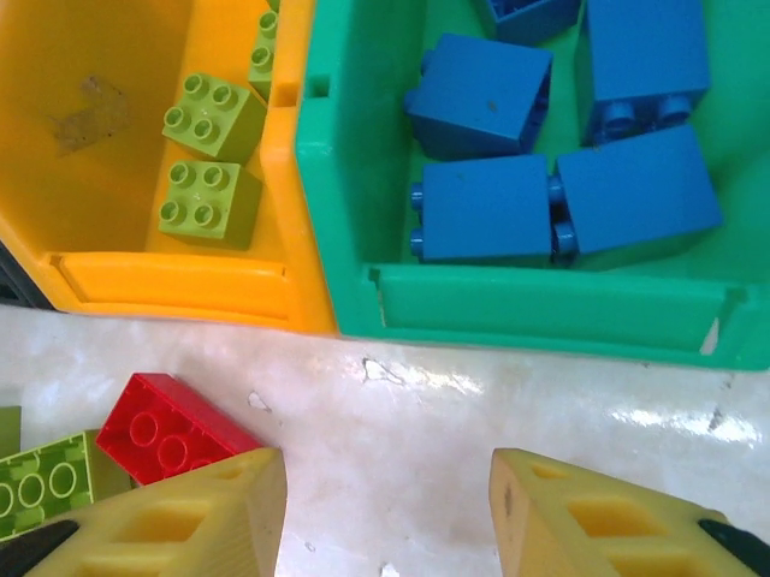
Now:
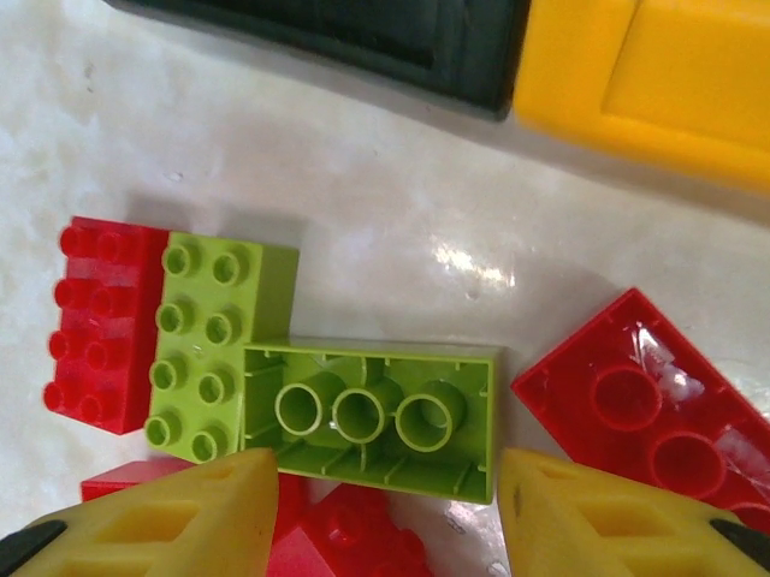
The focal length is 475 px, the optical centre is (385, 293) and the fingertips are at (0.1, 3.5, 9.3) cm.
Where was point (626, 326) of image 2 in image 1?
[144, 385]
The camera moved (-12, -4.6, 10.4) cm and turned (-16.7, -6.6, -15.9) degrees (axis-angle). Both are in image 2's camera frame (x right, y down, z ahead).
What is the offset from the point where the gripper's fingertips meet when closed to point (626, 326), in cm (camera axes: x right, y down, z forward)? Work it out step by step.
In image 1: (144, 385)
Lens distortion: small
With the camera's turn undone = (144, 385) rotated by (16.7, 6.6, 15.9) degrees = (211, 187)
Shift in x = 211 - 626 = -415 px
Pixels from centre = 211 - 385 = -174 px
Depth = (focal length × move right - pixels from centre × move ahead) / shift = (475 × (-12) - (-174) × 10.4) / (-415) = (-5700 - (-1809.6)) / (-415) = -3890.4 / (-415) = 9.4 cm
Right of the camera = (x - centre x) × depth / focal length = (626 - 385) × 9.4 / 475 = 4.8 cm
Down from the camera = (y - centre y) × depth / focal length = (326 - 293) × 9.4 / 475 = 0.7 cm
From the fingertips = (right, down, depth) - fingertips = (4.8, 0.7, 9.4) - (0.1, 3.5, 9.3) = (4.7, -2.8, 0.1) cm
Would closing now pinch that exact spot? no
